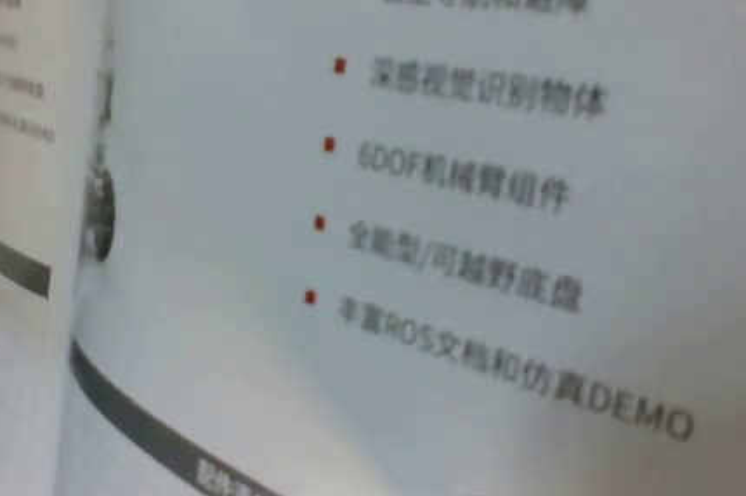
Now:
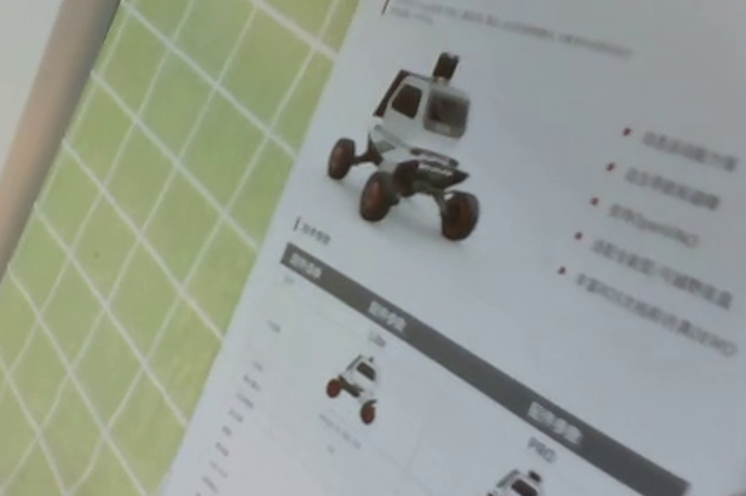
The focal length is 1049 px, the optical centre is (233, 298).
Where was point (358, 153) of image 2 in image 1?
out of view
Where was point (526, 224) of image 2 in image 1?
out of view
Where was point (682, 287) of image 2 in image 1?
[24, 88]
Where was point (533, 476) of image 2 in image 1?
out of view
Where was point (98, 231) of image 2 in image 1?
out of view
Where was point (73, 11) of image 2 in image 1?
out of view
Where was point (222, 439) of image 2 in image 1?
out of view
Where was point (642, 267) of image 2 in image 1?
out of view
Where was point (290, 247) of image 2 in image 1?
out of view
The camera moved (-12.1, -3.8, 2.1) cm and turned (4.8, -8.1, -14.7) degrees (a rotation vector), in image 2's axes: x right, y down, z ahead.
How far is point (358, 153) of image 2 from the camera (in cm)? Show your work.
Same point in image 1: out of view, so can't triangulate
Depth ≈ 39.1 cm
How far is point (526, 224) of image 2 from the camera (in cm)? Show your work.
Same point in image 1: out of view, so can't triangulate
Depth ≈ 32.4 cm
